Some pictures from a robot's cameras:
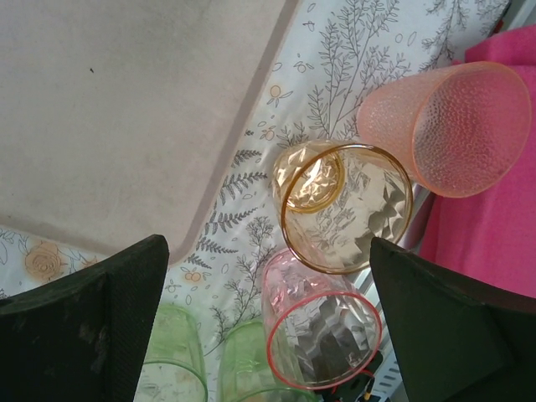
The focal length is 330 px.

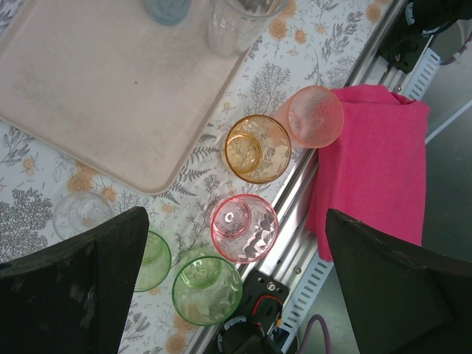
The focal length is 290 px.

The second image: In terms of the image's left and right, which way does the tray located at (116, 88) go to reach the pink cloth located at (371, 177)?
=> right
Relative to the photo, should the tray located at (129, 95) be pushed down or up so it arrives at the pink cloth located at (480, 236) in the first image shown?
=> down
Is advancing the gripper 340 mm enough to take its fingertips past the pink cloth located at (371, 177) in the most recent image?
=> yes
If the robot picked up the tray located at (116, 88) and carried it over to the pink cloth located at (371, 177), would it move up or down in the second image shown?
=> down
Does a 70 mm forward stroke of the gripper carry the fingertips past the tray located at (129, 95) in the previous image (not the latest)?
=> no
